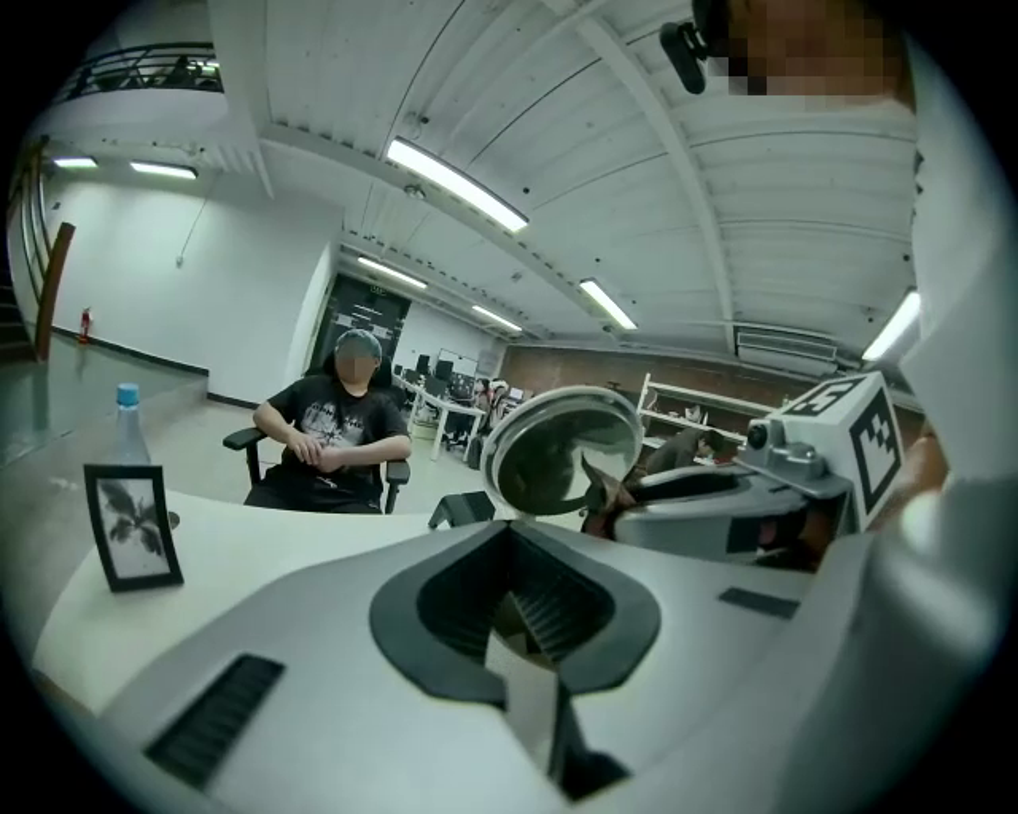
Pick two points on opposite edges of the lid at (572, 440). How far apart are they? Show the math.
Real size ~ 12.1 cm
Endpoints: (495, 495), (628, 402)
Size in the image = sqrt((628 - 495)**2 + (495 - 402)**2) = 162 px
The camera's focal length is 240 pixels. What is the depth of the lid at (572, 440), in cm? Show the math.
Depth = focal length * real size / size in the image = 240 * 12.1 / 162 = 17.9 cm
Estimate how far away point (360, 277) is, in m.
4.214
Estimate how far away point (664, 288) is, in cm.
246.3
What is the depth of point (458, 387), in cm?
305.4
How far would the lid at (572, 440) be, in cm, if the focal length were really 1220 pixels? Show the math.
Depth = focal length * real size / size in the image = 1220 * 12.1 / 162 = 91.1 cm
